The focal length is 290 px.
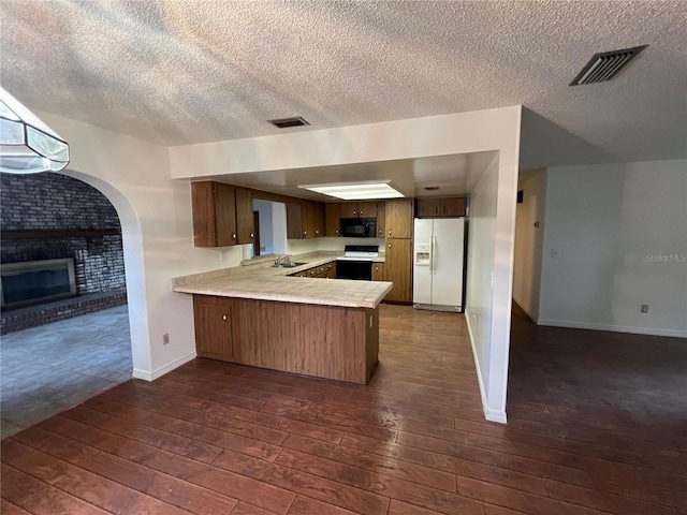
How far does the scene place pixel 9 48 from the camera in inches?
54.6

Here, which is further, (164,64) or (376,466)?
(376,466)

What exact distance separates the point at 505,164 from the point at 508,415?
1.99m

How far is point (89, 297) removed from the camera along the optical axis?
5820 mm

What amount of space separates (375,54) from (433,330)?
3.76 m

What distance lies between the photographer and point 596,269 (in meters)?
4.32

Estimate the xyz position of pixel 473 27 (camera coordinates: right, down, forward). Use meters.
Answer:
(0.55, -0.98, 1.25)

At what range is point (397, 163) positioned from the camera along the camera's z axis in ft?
8.41

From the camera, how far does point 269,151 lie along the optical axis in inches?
110

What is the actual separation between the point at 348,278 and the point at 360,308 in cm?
323

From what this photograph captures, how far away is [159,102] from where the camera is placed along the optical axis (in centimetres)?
201

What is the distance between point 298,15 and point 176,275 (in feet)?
9.64

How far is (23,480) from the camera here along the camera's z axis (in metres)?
1.83

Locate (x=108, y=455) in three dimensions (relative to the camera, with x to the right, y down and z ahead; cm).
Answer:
(-161, 136, 202)

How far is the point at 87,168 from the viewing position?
2.45 m

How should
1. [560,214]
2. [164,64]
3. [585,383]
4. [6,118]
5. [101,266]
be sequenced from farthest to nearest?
[101,266] > [560,214] > [585,383] > [164,64] > [6,118]

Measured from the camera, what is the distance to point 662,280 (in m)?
4.07

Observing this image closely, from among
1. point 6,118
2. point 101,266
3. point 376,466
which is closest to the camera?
point 6,118

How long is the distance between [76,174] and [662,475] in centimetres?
470

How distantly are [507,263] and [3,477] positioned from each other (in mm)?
3626

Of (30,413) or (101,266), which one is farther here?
(101,266)

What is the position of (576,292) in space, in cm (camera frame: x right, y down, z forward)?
(350, 52, 442)

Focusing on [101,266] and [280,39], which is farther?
[101,266]
